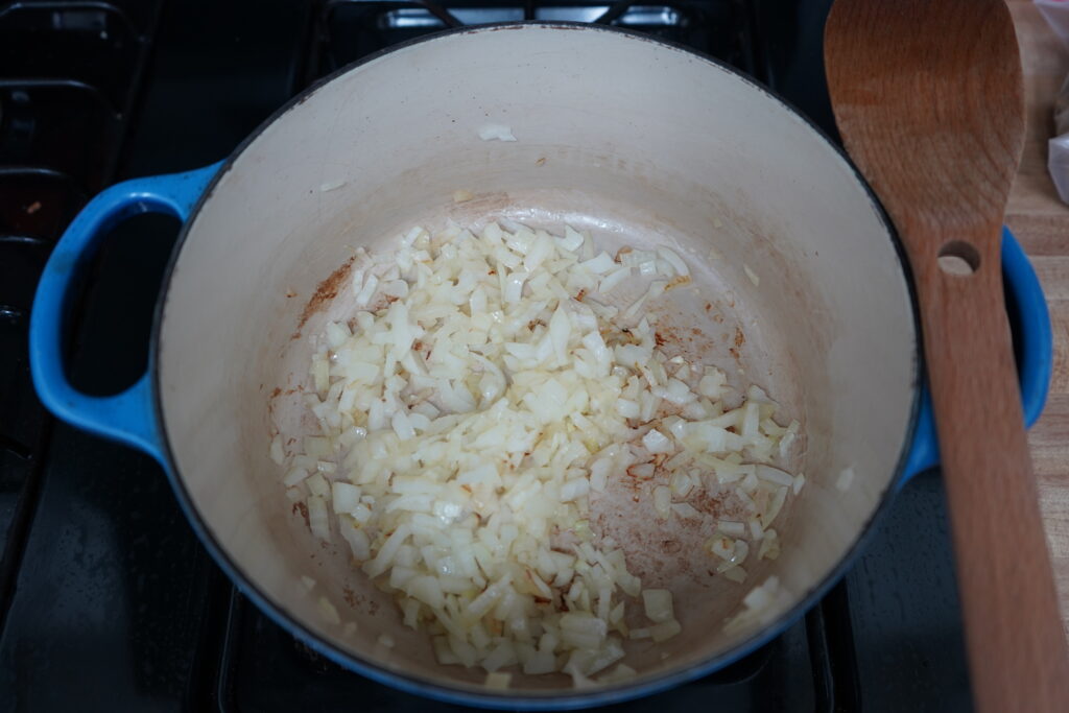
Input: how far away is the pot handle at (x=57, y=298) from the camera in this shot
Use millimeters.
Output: 342
